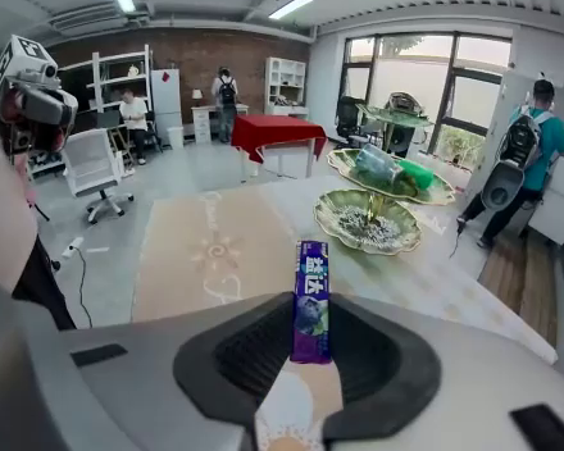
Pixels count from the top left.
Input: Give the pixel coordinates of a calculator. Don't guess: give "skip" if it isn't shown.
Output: skip
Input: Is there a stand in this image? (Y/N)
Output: Y
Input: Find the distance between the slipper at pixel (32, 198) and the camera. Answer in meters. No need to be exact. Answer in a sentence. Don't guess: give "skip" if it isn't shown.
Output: skip
